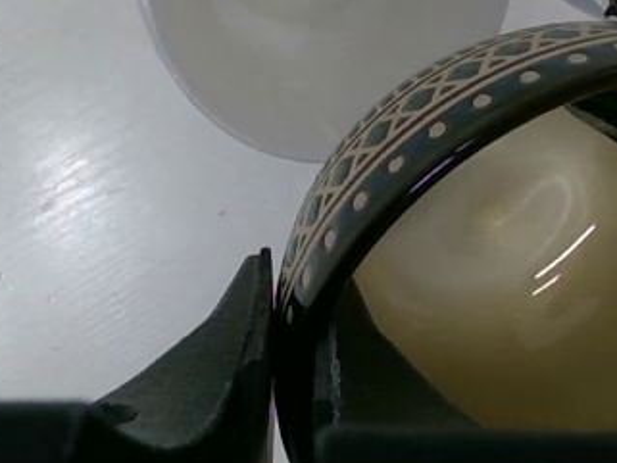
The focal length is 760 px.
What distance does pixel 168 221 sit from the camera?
29.4 cm

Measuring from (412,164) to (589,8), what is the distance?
18.9 centimetres

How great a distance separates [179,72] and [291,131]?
43 millimetres

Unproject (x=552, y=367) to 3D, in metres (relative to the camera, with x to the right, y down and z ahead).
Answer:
(0.056, 0.031, 0.173)

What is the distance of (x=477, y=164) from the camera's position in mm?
166

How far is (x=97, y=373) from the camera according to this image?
308 mm

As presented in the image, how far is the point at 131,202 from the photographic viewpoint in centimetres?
28.6

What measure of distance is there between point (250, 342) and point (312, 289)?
0.015m

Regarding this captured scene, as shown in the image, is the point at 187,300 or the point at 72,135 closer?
the point at 72,135

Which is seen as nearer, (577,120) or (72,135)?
(577,120)

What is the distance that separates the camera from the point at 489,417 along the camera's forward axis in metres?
0.169

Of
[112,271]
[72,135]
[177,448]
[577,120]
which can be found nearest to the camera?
[177,448]

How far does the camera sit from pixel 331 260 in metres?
0.110

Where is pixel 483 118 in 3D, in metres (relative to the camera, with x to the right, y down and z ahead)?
(0.025, -0.016, 0.104)

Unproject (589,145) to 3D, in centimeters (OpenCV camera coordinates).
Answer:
(6.2, -1.9, 16.3)

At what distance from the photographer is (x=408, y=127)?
11.4 cm

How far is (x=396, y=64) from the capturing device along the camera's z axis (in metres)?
0.261

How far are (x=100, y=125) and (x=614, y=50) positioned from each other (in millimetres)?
202

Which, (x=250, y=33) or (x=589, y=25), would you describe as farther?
(x=250, y=33)

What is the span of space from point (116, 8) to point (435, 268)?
15.3 centimetres

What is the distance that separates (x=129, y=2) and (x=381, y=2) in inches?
3.50

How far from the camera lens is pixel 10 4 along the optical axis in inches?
9.67

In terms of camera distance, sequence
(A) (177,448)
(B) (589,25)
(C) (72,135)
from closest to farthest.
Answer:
(A) (177,448)
(B) (589,25)
(C) (72,135)
